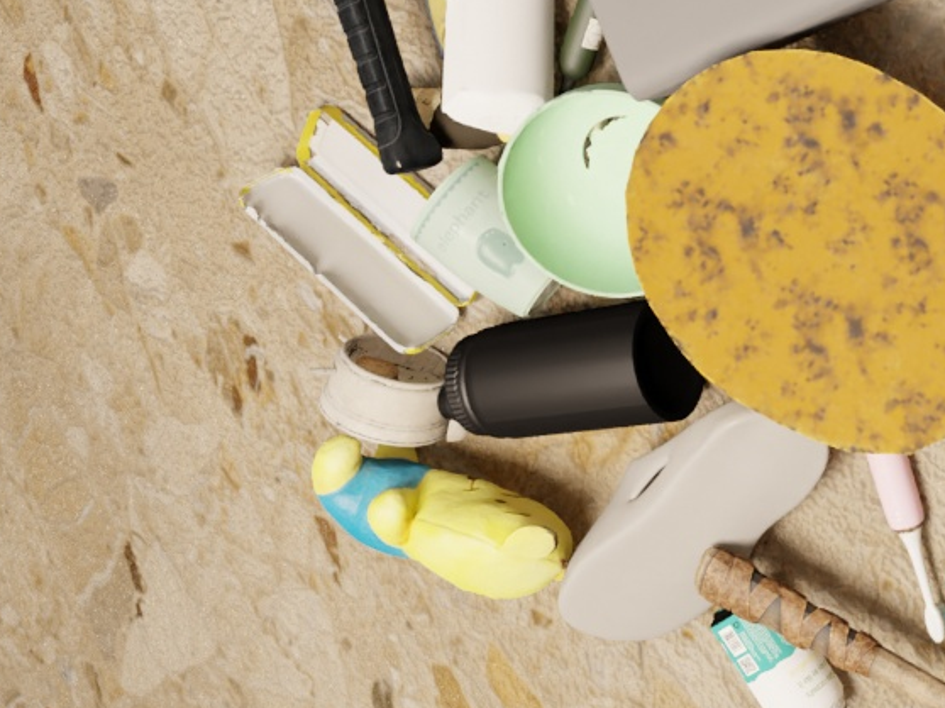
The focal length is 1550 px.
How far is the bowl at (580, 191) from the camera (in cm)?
105.3
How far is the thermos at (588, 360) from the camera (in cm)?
112.2
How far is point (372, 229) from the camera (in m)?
1.194
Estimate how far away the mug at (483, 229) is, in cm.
113.0
